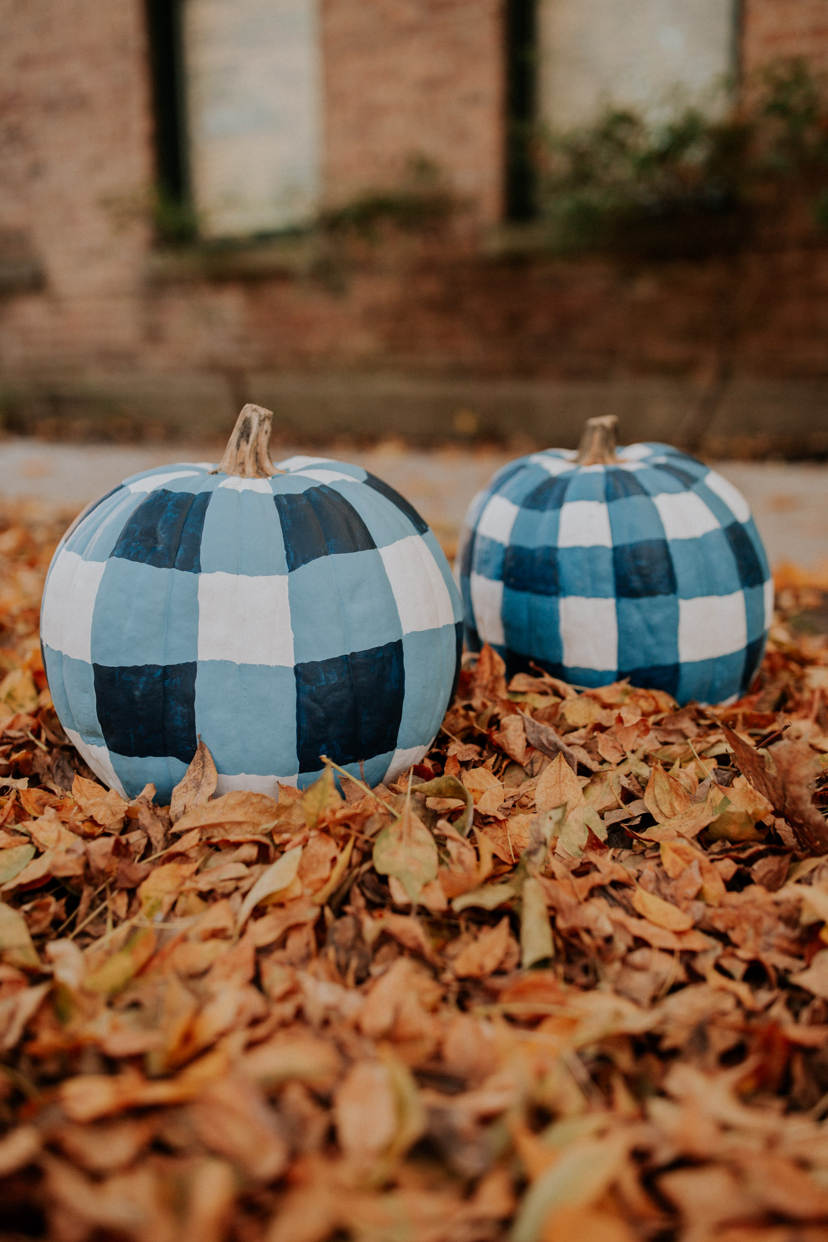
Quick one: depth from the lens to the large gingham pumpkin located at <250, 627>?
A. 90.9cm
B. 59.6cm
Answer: A
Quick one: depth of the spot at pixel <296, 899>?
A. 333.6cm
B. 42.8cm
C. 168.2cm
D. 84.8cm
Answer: D
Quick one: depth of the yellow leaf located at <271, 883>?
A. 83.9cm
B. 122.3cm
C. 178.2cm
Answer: A
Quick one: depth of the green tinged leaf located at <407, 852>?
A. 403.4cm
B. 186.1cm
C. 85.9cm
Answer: C
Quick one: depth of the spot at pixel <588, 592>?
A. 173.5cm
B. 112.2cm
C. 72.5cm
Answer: B
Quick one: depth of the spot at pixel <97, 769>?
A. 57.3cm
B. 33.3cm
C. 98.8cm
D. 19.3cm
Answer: C
